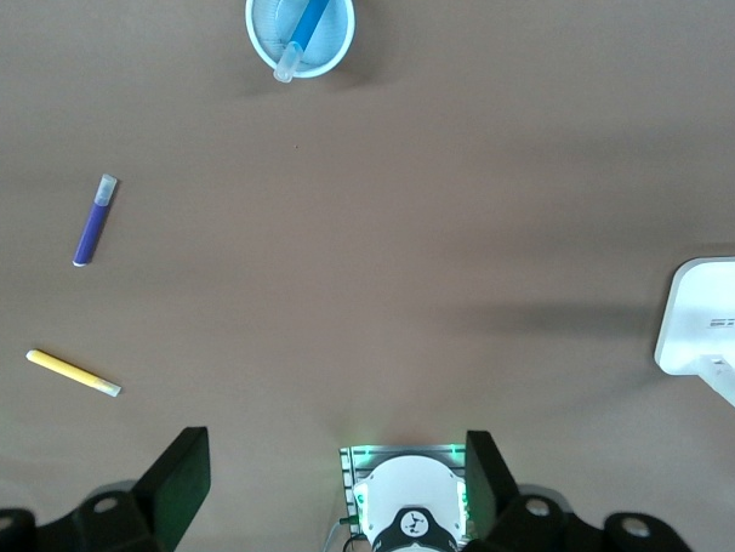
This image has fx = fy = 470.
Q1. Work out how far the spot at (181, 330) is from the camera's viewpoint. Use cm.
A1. 64.9 cm

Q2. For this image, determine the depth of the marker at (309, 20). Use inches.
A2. 17.1 in

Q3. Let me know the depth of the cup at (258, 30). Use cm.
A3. 40.9 cm

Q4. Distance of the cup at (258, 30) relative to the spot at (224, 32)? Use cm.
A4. 9.6 cm

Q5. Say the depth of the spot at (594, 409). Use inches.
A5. 26.6 in

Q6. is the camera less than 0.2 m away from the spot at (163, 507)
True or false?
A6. true

